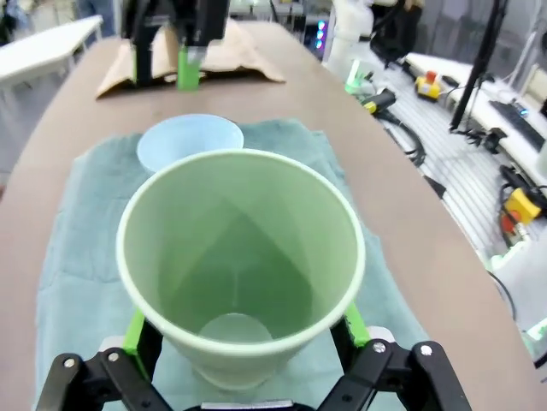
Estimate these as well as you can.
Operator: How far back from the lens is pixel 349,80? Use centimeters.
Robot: 87.0 cm
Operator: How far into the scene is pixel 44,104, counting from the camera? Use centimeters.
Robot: 216.1 cm
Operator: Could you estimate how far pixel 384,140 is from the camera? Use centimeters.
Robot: 45.4 cm
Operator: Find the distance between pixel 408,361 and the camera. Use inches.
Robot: 3.5 in
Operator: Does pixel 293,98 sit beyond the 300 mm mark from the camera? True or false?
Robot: true
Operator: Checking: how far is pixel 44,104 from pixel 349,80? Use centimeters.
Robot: 266.2 cm
